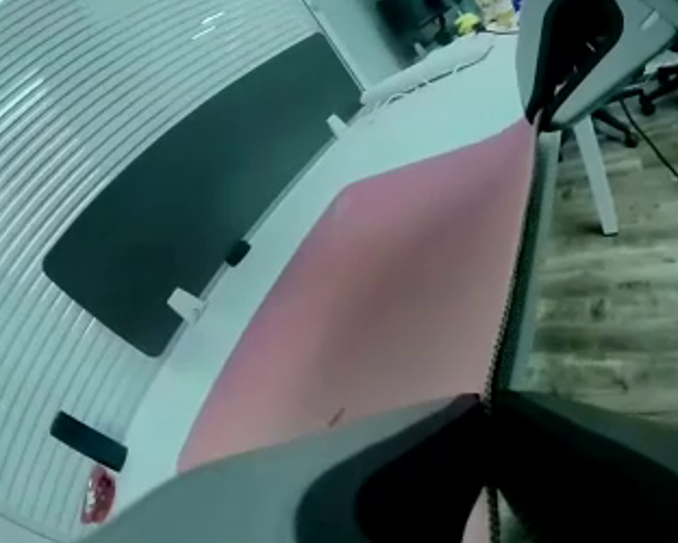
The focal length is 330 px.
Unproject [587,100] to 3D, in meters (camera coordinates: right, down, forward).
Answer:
(0.140, -0.104, 0.140)

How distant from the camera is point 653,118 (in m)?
0.95

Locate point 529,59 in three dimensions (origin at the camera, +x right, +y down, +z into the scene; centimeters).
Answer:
(11.1, -13.8, 15.9)

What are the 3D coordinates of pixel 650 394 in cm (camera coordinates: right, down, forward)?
(72.5, 34.4, 54.6)

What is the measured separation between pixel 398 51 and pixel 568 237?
947 mm

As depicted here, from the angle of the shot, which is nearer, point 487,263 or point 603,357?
point 487,263

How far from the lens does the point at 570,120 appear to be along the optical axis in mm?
153

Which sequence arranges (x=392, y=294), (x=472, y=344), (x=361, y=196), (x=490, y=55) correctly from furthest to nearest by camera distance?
(x=490, y=55)
(x=361, y=196)
(x=392, y=294)
(x=472, y=344)

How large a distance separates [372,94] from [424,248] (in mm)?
685

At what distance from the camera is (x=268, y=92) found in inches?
27.64

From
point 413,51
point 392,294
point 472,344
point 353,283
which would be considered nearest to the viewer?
point 472,344

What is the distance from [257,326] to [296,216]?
25.6cm

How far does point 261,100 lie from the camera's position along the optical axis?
69.3 cm

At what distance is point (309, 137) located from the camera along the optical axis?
2.532 feet

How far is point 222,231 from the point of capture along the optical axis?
0.65 metres

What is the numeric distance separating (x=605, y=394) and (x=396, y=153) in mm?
795

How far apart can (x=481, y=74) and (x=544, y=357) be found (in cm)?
79.9

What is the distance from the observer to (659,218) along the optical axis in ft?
2.41

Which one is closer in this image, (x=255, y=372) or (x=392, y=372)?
(x=392, y=372)

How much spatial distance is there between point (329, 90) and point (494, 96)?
1.676 feet

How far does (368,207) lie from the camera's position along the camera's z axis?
1.360 feet

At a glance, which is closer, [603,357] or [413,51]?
[603,357]

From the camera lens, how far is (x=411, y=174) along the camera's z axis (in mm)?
395
